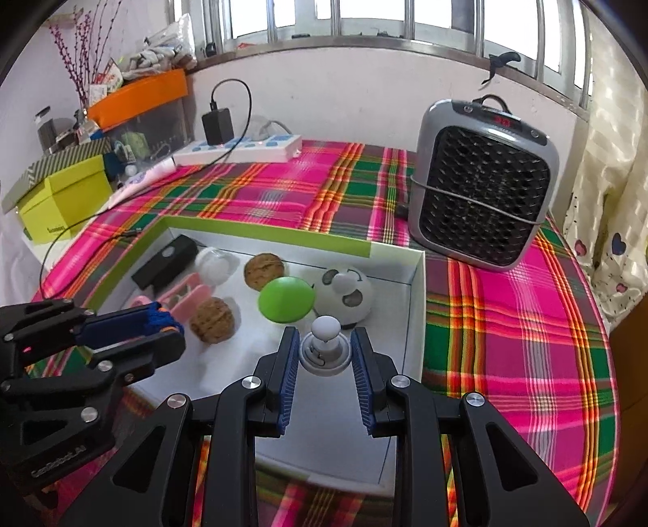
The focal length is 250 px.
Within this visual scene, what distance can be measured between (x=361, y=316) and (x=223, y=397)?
0.103 meters

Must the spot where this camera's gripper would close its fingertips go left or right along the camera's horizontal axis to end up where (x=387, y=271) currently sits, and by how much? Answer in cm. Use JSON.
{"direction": "right", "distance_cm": 4.7}

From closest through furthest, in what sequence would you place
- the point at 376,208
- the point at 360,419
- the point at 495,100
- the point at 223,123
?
1. the point at 360,419
2. the point at 495,100
3. the point at 376,208
4. the point at 223,123

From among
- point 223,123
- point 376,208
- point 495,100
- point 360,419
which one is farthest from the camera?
point 223,123

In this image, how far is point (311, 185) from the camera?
300 mm

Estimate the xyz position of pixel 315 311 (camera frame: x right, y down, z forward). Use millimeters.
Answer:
(-5, 27, 170)

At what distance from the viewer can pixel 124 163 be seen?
416 millimetres

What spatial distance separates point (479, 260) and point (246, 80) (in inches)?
22.24

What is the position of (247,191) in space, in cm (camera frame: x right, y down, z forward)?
(-9.5, -10.1, 29.3)

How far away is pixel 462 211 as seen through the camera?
0.165 m

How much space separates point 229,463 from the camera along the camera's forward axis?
0.045 metres

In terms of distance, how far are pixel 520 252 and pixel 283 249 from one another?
196mm

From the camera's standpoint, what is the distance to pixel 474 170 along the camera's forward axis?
0.142m

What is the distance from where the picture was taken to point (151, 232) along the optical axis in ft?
0.650

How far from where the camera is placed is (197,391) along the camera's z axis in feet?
0.432

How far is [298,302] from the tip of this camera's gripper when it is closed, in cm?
2.7

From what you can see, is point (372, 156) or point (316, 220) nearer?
point (316, 220)

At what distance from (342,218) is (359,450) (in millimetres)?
202

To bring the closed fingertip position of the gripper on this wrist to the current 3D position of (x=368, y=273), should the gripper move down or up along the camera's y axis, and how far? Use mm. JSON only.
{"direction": "up", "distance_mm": 36}

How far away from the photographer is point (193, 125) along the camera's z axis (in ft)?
1.698

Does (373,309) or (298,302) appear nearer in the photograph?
(298,302)

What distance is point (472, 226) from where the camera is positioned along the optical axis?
0.547 ft

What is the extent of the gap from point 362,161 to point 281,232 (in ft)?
0.779

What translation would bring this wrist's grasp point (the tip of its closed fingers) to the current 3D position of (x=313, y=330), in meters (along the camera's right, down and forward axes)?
(-0.005, -0.012, -0.026)

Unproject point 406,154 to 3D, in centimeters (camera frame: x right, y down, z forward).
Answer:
(14.7, -20.5, 38.3)

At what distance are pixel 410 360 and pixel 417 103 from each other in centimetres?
46.1

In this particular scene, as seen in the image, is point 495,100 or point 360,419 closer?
point 360,419
